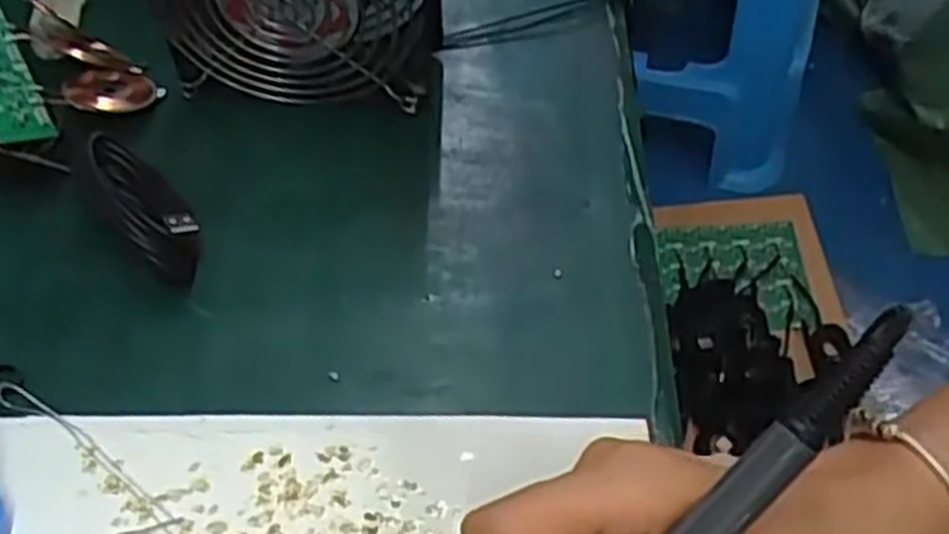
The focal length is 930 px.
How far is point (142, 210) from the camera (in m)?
0.376
